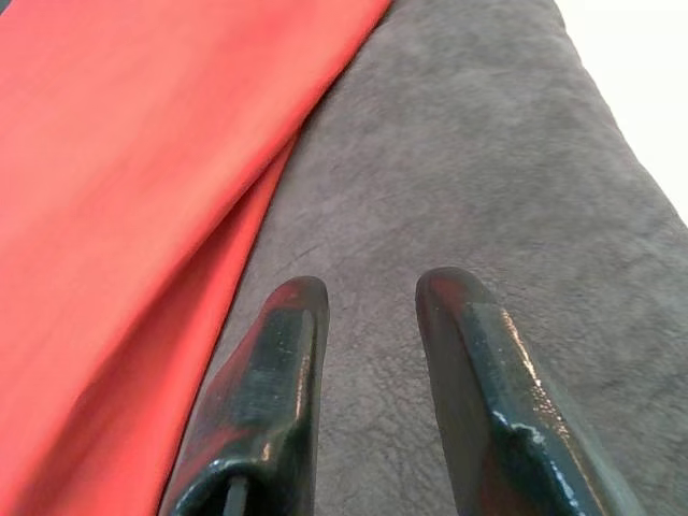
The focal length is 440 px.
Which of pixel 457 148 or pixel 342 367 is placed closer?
pixel 342 367

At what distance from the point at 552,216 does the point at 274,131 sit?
0.149 metres

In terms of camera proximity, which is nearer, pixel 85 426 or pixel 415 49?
pixel 85 426

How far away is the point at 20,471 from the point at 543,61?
32.0 centimetres

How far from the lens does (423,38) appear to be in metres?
0.271

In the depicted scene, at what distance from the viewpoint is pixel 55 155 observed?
25.5 cm

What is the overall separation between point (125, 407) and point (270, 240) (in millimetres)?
98

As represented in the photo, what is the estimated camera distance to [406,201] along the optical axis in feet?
0.651

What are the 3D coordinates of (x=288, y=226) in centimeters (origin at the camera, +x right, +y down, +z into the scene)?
(-2.7, -1.3, 21.9)

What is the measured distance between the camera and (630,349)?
141mm

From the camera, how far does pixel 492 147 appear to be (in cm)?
20.5

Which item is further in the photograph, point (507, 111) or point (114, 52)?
point (114, 52)

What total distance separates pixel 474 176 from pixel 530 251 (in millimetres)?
46

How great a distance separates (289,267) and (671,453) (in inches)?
5.91

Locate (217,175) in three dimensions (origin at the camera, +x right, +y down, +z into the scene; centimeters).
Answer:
(-6.5, -3.9, 22.5)

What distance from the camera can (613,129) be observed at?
22.3cm

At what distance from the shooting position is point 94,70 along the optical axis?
28.9 centimetres

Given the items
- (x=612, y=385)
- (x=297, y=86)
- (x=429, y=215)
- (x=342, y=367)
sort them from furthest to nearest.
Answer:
(x=297, y=86)
(x=429, y=215)
(x=342, y=367)
(x=612, y=385)

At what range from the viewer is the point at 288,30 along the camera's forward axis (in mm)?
277

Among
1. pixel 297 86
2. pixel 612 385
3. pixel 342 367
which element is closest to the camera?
pixel 612 385

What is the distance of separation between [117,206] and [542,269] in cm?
20.2

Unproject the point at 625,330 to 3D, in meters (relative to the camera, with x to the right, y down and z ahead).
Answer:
(0.094, 0.026, 0.145)

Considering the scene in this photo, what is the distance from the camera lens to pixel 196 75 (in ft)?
0.865
